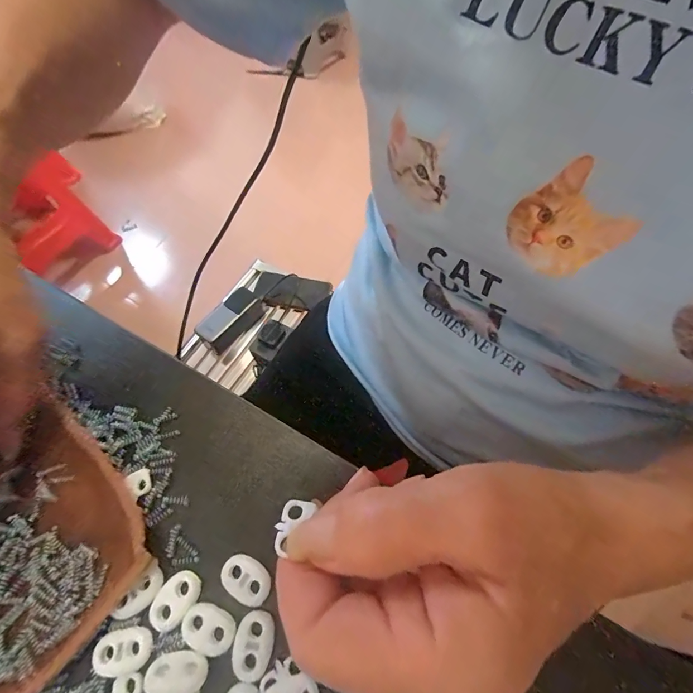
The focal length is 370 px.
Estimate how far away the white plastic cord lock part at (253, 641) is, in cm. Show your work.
Opposite edges: (262, 610), (244, 682)
Real size ≈ 2.9 cm
Apparent size = √((262 − 244)² + (682 − 610)²) = 74 px
Distance = focal length × real size / apparent size = 370 × 2.9 / 74 = 14.5 cm
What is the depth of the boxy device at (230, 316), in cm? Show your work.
Opposite edges: (205, 342), (257, 296)
Real size ≈ 13.6 cm
Apparent size = √((257 − 205)² + (342 − 296)²) = 69 px
Distance = focal length × real size / apparent size = 370 × 13.6 / 69 = 72.9 cm
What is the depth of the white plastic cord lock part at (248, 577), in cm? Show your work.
Opposite edges: (224, 563), (267, 596)
Real size ≈ 2.3 cm
Apparent size = √((267 − 224)² + (596 − 563)²) = 54 px
Distance = focal length × real size / apparent size = 370 × 2.3 / 54 = 15.8 cm
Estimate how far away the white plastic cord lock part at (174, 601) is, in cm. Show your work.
Opposite edges: (195, 574), (153, 627)
Real size ≈ 2.9 cm
Apparent size = √((195 − 153)² + (627 − 574)²) = 68 px
Distance = focal length × real size / apparent size = 370 × 2.9 / 68 = 15.8 cm
